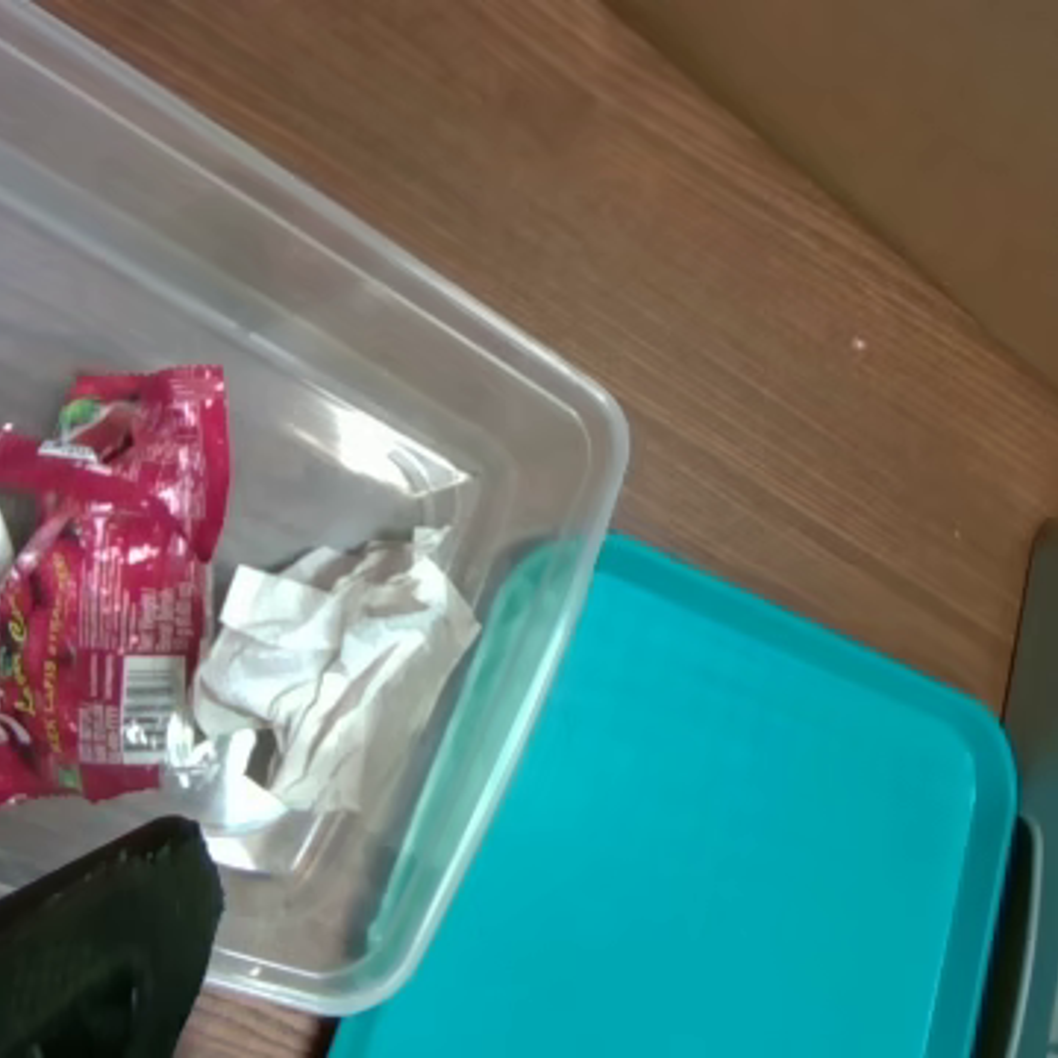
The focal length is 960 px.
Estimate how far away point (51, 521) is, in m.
0.272
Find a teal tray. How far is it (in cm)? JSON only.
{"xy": [724, 900], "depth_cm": 41.1}
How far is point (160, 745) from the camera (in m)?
0.293
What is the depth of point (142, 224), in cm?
31.3
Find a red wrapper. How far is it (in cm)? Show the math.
Location: (98, 621)
Edge pixels: (91, 798), (104, 378)
Apparent size = √((104 − 91)² + (798 − 378)²) = 420 px
True size ≈ 12.4 cm
Depth = focal length × true size ÷ apparent size = 960 × 12.4 ÷ 420 = 28.3 cm
